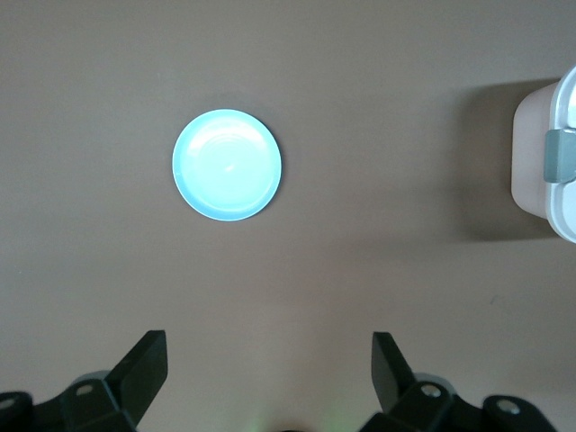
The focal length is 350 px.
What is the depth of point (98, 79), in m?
0.585
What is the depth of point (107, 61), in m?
0.579
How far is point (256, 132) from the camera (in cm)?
57.8
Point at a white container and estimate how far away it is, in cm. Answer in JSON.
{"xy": [544, 119], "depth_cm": 44.8}
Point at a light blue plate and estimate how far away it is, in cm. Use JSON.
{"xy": [227, 164], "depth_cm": 59.4}
